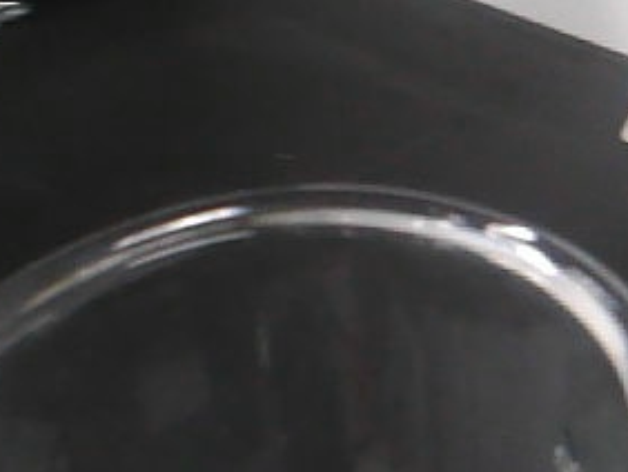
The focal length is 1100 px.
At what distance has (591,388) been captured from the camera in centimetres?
10.5

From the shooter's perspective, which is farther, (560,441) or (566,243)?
(566,243)

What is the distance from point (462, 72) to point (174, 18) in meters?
0.254

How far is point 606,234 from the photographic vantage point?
2.155 ft

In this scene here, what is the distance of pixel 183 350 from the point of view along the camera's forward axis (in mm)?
122

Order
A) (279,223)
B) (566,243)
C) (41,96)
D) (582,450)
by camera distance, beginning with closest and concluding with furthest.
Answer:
1. (582,450)
2. (279,223)
3. (566,243)
4. (41,96)

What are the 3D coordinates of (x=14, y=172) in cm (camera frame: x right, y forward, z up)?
(-19.4, 71.2, 4.1)

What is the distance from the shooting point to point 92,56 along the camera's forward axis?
33.69 inches

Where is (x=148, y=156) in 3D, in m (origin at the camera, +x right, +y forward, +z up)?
(-0.110, 0.727, 0.053)

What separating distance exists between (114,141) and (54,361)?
0.650 meters

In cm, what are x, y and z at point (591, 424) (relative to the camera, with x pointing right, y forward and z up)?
(2.6, 10.4, -1.8)

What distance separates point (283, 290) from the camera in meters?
0.125

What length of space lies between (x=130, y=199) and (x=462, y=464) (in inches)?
23.11

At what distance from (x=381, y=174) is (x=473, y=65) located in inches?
6.90

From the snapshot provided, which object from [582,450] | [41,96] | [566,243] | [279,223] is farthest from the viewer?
[41,96]

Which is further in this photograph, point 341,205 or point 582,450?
point 341,205

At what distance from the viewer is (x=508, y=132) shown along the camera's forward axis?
75.0 cm

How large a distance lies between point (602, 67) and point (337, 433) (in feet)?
2.463

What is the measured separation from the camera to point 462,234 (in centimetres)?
11.8

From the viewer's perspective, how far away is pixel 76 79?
0.824 meters

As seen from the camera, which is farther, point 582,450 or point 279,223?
point 279,223

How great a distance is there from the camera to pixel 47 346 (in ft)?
0.369

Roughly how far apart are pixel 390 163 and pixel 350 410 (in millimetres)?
597
